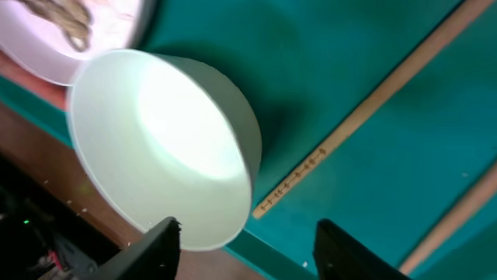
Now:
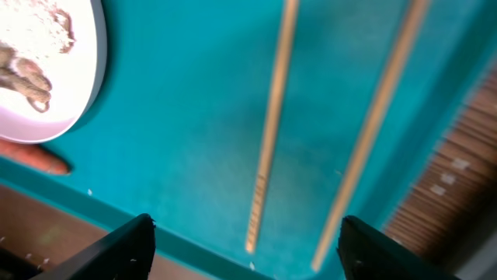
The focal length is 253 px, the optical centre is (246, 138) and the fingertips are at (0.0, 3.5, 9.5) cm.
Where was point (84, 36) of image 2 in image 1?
out of view
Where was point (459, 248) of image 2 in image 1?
out of view
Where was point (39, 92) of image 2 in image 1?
[76, 25]
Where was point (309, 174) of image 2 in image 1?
[410, 166]
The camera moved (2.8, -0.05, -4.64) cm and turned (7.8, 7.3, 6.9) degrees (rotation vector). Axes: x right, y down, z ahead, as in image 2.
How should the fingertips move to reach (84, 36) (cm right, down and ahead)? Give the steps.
Match in image 1: out of view, so can't triangulate
Depth by eye ≈ 18.1 cm
Right of the camera ≈ -11.7 cm
Down from the camera ≈ -7.4 cm
Offset = (right, down, depth) - fingertips = (-11.7, -7.4, 18.1) - (0.0, 3.5, 9.5) = (-11.7, -10.9, 8.6) cm
Between the fingers? no
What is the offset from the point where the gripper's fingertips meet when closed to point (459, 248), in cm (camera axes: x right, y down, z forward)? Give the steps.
Match in image 1: out of view, so can't triangulate
Depth by eye ≈ 16.5 cm
Right of the camera ≈ 14.1 cm
Down from the camera ≈ 7.2 cm
Offset = (right, down, depth) - fingertips = (14.1, 7.2, 16.5) - (0.0, 3.5, 9.5) = (14.1, 3.7, 7.0) cm
Between the fingers? no
